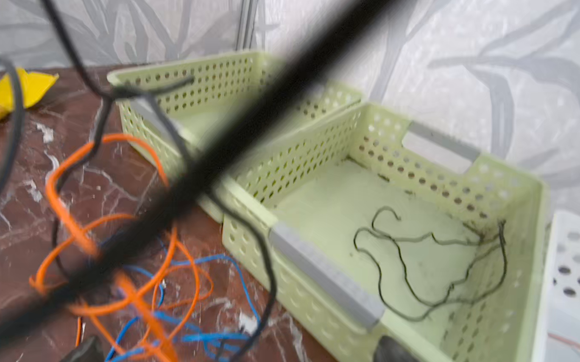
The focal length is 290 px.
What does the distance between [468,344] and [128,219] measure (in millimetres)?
299

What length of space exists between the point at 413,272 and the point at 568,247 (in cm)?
13.6

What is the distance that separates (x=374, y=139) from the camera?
0.439m

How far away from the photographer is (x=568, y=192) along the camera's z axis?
0.422 metres

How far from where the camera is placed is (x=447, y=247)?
0.365 m

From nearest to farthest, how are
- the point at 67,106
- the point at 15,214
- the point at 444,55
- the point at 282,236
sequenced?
the point at 282,236 < the point at 15,214 < the point at 67,106 < the point at 444,55

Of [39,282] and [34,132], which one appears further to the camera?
[34,132]

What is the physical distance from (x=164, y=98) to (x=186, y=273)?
24.8cm

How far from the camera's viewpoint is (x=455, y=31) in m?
0.460

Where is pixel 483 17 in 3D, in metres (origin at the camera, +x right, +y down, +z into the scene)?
(0.247, -0.201, 0.437)

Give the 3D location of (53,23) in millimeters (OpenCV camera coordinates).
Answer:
(-446, -279, 467)

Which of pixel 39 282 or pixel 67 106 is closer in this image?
pixel 39 282

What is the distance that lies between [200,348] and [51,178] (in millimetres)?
233

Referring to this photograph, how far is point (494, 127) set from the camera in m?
0.456

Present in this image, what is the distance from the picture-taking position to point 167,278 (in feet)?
0.758

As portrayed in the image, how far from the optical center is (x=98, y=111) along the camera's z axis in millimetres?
385

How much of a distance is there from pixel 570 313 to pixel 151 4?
77.1 cm

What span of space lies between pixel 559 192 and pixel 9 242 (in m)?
0.614

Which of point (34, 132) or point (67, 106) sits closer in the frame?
point (34, 132)

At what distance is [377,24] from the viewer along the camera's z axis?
1.734ft

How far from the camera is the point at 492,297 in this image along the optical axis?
0.259 metres

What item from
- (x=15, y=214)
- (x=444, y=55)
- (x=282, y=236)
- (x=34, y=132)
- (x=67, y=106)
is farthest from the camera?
(x=444, y=55)

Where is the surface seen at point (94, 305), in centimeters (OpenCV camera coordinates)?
(-15.1, 9.0, 19.5)
